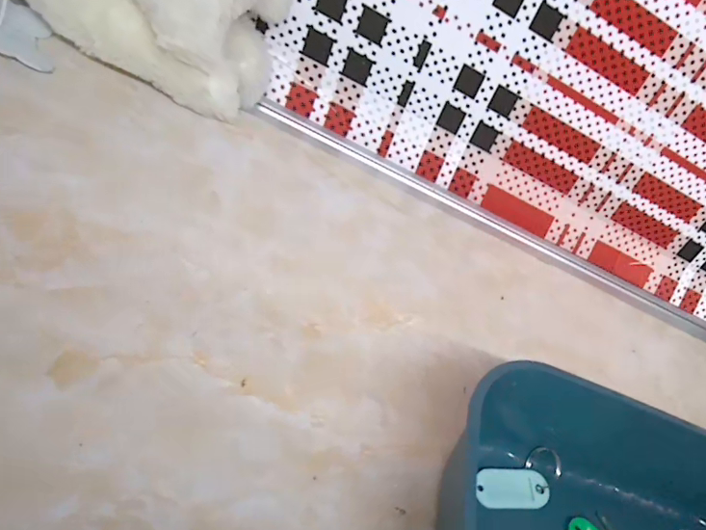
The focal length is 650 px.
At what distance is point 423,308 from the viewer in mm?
439

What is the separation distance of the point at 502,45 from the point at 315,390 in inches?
11.89

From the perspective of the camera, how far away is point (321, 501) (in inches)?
12.54

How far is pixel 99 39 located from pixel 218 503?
282 mm

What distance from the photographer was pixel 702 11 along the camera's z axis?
464mm

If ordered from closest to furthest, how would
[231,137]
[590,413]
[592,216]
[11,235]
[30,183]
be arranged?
[590,413] → [11,235] → [30,183] → [231,137] → [592,216]

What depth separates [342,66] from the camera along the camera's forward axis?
0.560 metres

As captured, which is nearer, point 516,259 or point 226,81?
point 226,81

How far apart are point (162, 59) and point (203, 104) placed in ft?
0.110

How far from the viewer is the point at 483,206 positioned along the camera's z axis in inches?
23.49

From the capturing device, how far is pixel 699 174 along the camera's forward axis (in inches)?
21.22

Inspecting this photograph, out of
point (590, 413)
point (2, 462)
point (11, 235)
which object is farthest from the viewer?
point (11, 235)

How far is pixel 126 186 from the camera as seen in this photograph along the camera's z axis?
0.423 meters

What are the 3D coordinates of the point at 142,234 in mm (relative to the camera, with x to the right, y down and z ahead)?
(-105, -11, 400)

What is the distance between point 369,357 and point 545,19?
0.281 metres

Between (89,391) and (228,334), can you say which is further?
(228,334)

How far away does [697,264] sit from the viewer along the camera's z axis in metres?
0.591

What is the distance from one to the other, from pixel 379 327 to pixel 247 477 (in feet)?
0.429

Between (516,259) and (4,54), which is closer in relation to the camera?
(4,54)

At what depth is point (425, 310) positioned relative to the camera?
1.437 ft

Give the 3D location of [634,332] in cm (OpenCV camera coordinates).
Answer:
(23.7, 5.1, 51.3)

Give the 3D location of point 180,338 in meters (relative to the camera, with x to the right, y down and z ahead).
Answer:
(-0.081, 0.037, 0.361)

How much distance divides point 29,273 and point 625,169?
43.8 centimetres
